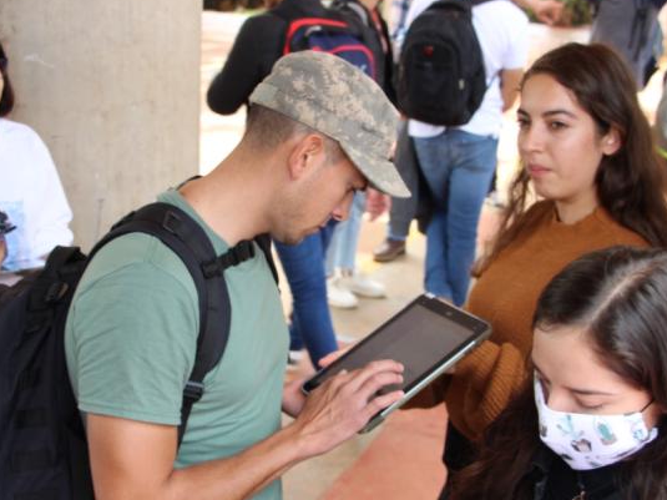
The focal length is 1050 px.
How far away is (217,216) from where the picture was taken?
1.91m

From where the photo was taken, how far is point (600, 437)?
5.88 feet

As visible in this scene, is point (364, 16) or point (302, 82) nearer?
point (302, 82)

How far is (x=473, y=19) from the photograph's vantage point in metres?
5.06

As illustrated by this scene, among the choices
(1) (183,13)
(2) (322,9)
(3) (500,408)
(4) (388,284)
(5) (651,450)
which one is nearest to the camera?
(5) (651,450)

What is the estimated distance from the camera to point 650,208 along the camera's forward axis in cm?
259

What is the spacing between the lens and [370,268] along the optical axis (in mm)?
7015

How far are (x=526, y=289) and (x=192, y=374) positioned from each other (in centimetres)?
103

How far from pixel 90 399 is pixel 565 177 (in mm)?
1367

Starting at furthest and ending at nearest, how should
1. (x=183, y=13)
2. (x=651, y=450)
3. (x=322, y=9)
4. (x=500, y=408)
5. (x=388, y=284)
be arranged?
(x=388, y=284) > (x=322, y=9) > (x=183, y=13) > (x=500, y=408) > (x=651, y=450)

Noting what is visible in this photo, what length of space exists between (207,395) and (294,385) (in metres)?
0.51

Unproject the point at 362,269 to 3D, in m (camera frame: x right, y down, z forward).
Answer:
(0.19, 0.13, 6.94)

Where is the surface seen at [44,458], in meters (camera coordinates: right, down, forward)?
(-0.51, 0.36, 1.84)

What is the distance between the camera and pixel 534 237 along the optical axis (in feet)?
8.81

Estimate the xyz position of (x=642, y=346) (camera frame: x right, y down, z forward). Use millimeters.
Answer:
(524, 163, 1774)

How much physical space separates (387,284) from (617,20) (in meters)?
2.45

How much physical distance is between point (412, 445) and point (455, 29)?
6.33ft

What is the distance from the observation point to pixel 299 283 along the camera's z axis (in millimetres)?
4653

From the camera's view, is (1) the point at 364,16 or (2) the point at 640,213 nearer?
(2) the point at 640,213

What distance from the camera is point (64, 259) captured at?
6.40 ft

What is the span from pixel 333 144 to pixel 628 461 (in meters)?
0.77

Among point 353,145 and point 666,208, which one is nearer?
point 353,145

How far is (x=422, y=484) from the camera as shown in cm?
437
